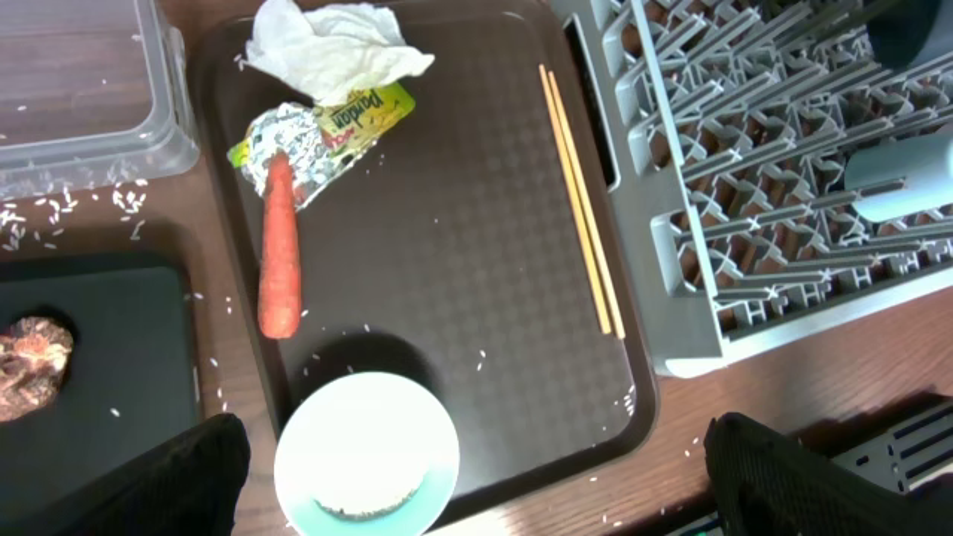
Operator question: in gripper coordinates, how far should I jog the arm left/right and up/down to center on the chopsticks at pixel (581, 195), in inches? The alignment correction needed for the chopsticks at pixel (581, 195) in the gripper's own frame is 3.4 inches right and 2.2 inches down.
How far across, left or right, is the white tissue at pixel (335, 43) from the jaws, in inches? 4.2 inches left to line up with the white tissue at pixel (335, 43).
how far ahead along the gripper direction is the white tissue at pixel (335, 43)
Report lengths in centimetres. It's 32.4 centimetres.
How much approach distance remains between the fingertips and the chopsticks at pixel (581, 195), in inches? Estimated 13.1 inches.
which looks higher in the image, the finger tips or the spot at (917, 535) In the image, the finger tips appear higher than the spot at (917, 535).
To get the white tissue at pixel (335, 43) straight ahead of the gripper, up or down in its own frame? For pointing at the white tissue at pixel (335, 43), the required vertical shift in the gripper's frame is up.
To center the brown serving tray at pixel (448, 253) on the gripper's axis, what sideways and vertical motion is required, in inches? To center the brown serving tray at pixel (448, 253) on the tool axis, the gripper moves 1.0 inches left and 3.5 inches down.
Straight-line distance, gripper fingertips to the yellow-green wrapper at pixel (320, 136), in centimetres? The yellow-green wrapper at pixel (320, 136) is 31.7 centimetres away.
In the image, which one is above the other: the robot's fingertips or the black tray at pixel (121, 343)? The black tray at pixel (121, 343) appears above the robot's fingertips in the image.
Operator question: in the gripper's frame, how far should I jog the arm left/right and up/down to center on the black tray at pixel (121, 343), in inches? The alignment correction needed for the black tray at pixel (121, 343) in the gripper's own frame is 9.7 inches left and 4.6 inches down.
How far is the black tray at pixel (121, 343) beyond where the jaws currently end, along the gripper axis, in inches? 7.9 inches along the approach axis.
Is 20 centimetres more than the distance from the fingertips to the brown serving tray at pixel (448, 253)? no
